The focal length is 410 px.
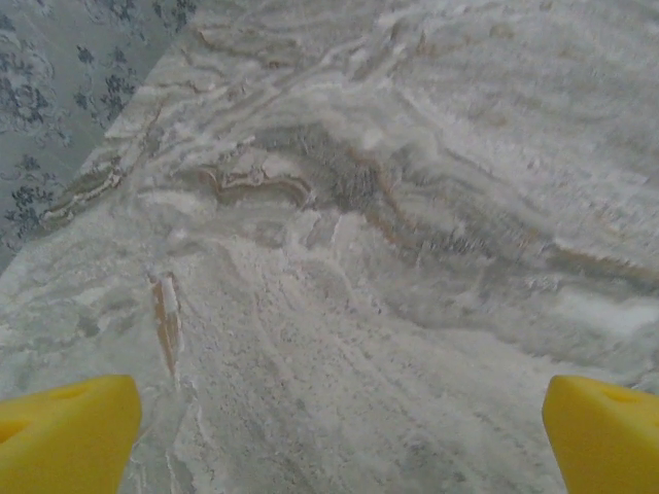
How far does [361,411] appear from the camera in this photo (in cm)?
15.3

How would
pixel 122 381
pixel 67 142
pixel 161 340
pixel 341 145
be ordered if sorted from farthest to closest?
pixel 67 142 → pixel 341 145 → pixel 161 340 → pixel 122 381

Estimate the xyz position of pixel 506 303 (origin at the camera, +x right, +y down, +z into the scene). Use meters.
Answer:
(0.072, 0.023, 0.162)

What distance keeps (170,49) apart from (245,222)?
187 millimetres

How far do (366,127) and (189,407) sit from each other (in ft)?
0.55

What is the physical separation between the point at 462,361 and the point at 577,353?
0.04m

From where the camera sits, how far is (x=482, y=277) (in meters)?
0.17

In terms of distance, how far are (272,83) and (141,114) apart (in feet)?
0.31

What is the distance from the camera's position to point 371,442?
0.15 metres

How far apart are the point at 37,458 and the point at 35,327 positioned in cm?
17.4

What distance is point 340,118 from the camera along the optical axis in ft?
0.76

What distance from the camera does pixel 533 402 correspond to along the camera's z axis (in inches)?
5.61

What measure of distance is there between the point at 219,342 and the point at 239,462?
0.163 feet

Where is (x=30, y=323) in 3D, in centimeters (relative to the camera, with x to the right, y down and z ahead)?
(-15.3, 3.9, 20.5)

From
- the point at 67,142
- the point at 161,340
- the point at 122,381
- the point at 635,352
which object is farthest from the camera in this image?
the point at 67,142

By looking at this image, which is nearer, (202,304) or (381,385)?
(381,385)

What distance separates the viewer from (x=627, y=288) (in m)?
0.15

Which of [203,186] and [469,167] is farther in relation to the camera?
[203,186]

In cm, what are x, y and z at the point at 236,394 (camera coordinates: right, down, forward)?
(-3.7, 6.1, 16.6)

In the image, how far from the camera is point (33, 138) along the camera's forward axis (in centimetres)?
28.8

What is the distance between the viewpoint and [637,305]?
152 millimetres

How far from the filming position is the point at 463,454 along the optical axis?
13.9 cm

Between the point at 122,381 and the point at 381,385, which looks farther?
the point at 381,385
